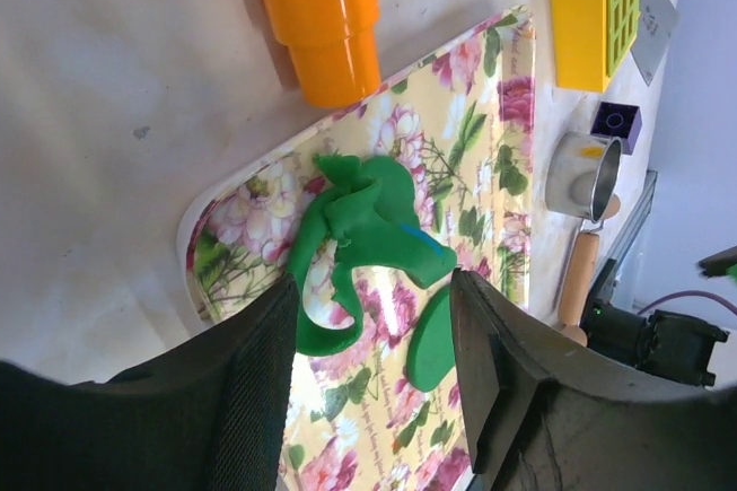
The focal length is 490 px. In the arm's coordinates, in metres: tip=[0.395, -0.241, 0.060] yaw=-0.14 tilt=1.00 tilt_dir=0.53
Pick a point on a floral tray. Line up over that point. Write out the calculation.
Floral tray: pixel (375, 431)
Going straight down, the gripper lands at: (304, 255)
Offset right in the picture ≈ 0.052 m
Offset up in the picture ≈ -0.118 m
Picture right, in the arm's axes = (cos(yaw), sin(yaw)) = (cos(-0.14), sin(-0.14)) = (0.990, -0.140)
Picture up, in the arm's axes = (-sin(yaw), cos(yaw)) = (0.140, 0.990)
Move = offset right · picture right + offset up · picture up = 0.052 · (0.990, -0.140) + (-0.118) · (0.140, 0.990) = (0.035, -0.124) m
Target = tip + move = (0.395, -0.241) + (0.035, -0.124) = (0.430, -0.365) m
Length of the move = √(0.035² + (-0.124)²) = 0.129 m
Already lined up (within 0.02 m)? 0.129 ≥ 0.02, so no
